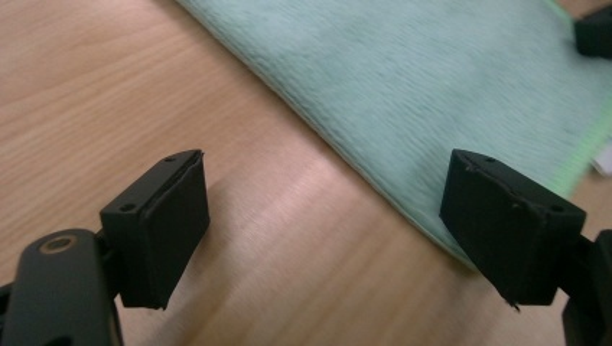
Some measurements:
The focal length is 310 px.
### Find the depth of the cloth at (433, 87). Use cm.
12.3

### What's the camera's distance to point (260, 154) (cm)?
11.4

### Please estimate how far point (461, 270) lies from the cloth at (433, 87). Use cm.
6.9

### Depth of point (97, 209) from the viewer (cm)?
10.4

